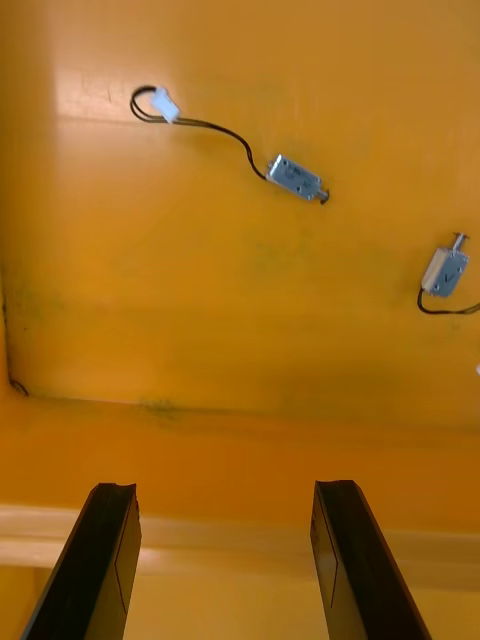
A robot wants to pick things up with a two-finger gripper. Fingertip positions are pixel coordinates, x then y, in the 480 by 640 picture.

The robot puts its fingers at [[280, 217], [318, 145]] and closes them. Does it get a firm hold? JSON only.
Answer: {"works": true}

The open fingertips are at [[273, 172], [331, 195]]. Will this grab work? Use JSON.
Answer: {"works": false, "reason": "finger_hits_object"}

